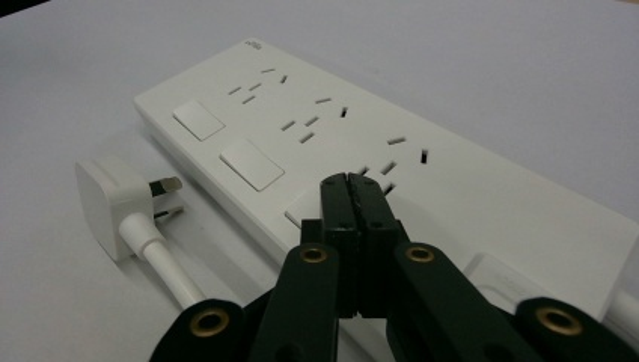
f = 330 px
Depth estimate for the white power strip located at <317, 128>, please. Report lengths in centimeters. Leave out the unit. 14.5
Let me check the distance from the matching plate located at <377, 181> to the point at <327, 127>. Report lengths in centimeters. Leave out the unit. not visible
